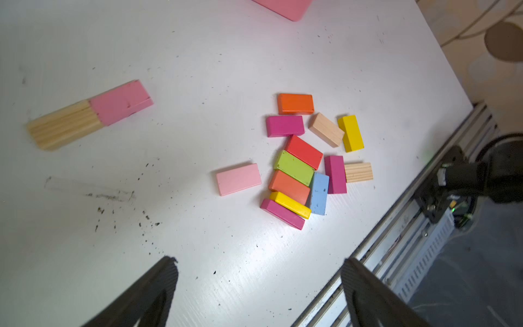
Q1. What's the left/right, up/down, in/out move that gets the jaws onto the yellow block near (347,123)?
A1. 6.1 inches right, 0.0 inches up and 10.0 inches forward in the hand's frame.

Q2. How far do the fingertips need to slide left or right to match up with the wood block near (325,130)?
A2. Looks like 4.3 inches right.

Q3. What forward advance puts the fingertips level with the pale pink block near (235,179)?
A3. 5.9 inches more.

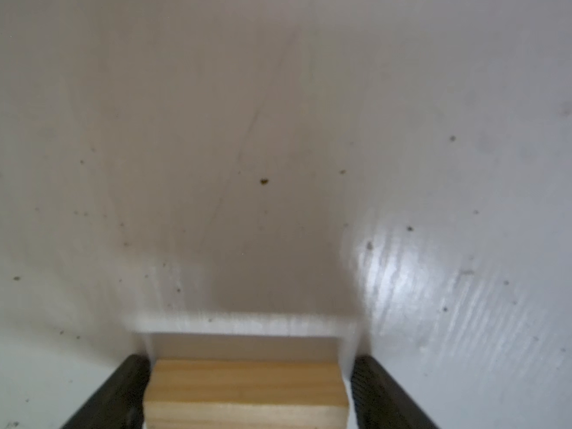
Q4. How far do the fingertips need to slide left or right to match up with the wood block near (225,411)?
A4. Looks like 0.3 inches left.

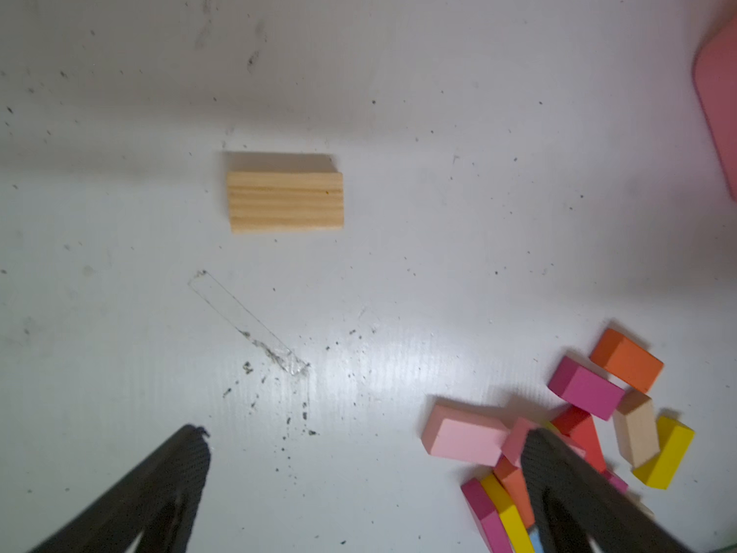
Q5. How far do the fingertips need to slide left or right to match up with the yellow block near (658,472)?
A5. Looks like 10.5 inches right.

